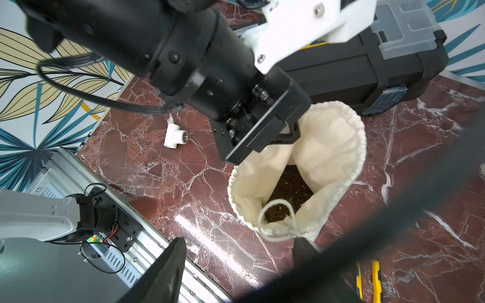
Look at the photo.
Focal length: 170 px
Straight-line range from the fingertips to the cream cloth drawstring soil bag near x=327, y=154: 0.14 meters.
